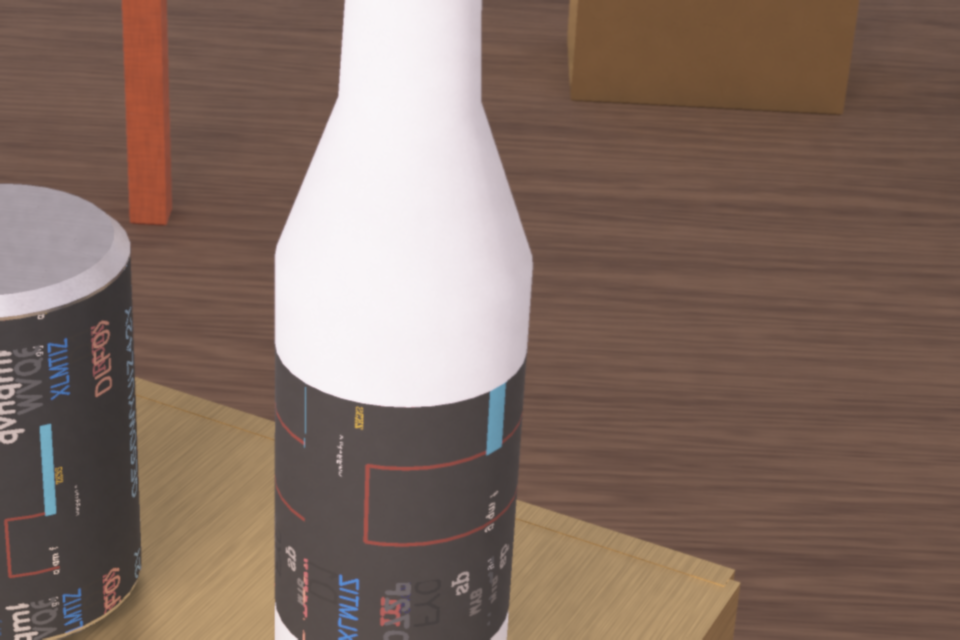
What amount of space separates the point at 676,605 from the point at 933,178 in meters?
2.440

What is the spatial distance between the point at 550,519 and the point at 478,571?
0.446 feet

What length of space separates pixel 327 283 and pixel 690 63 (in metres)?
2.687

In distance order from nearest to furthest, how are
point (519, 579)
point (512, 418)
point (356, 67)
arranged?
point (356, 67) < point (512, 418) < point (519, 579)

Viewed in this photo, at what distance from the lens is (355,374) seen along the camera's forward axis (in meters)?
0.462

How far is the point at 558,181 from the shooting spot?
113.14 inches

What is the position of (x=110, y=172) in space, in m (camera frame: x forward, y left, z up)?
(2.827, 0.509, 0.203)

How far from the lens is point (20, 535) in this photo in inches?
21.33

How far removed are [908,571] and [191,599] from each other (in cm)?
159.8

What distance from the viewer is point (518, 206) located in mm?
2796

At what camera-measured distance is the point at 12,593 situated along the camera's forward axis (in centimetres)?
55.0

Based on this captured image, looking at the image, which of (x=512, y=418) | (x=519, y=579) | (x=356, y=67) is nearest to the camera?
(x=356, y=67)

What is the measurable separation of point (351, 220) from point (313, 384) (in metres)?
0.042

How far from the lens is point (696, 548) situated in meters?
2.106

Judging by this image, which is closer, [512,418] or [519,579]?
[512,418]

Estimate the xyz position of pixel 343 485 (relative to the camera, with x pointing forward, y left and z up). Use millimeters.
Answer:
(478, 32, -38)

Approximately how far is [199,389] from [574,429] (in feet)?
1.405

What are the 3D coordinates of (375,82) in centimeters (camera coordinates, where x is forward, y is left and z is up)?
(44.4, 2.3, 5.1)

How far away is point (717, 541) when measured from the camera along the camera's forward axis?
2.119 m

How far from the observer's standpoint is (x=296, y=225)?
0.467 metres

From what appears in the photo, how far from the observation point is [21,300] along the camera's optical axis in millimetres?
513

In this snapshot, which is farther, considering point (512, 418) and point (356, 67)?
point (512, 418)
